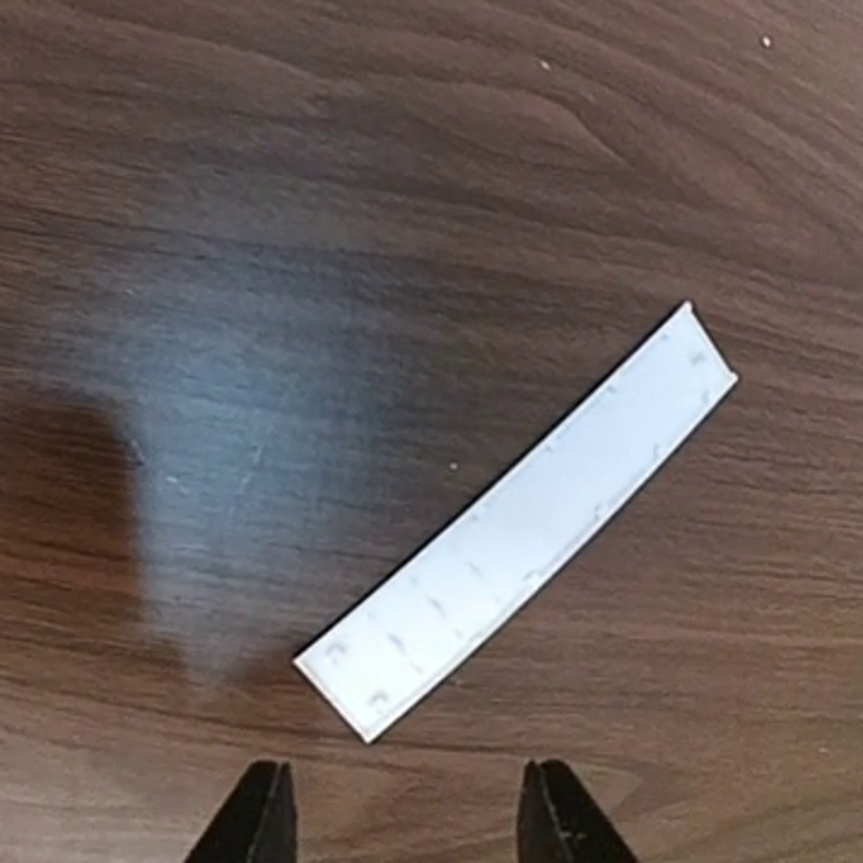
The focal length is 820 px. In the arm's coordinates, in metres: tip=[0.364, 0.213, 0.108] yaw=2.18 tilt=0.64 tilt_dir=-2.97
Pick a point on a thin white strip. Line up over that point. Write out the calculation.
Thin white strip: at (413, 632)
Spot straight below the gripper: (281, 656)
Offset right in the image: about 0.034 m
Offset up in the image: about 0.005 m
Image right, in the arm's axes = (cos(yaw), sin(yaw)) = (cos(2.18), sin(2.18)) = (-0.572, 0.820)
Image up, in the arm's axes = (-sin(yaw), cos(yaw)) = (-0.820, -0.572)
Move = offset right * image right + offset up * image up = 0.034 * (-0.572, 0.820) + 0.005 * (-0.820, -0.572) = (-0.024, 0.025) m
New position = tip + move = (0.364, 0.213) + (-0.024, 0.025) = (0.340, 0.238) m
Distance to move = sqrt((-0.024)^2 + 0.025^2) = 0.035 m
Already lined up (within 0.02 m)? 0.035 >= 0.02, so no
